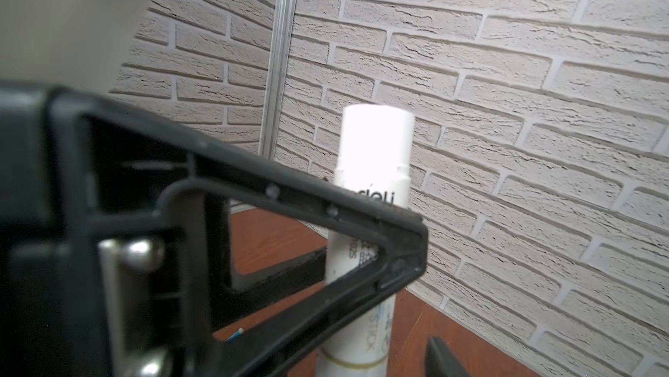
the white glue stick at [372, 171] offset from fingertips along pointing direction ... 0.4in.
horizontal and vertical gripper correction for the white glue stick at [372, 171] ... 0.2in to the right, 2.4in up.
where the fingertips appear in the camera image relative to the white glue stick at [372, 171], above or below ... Below.
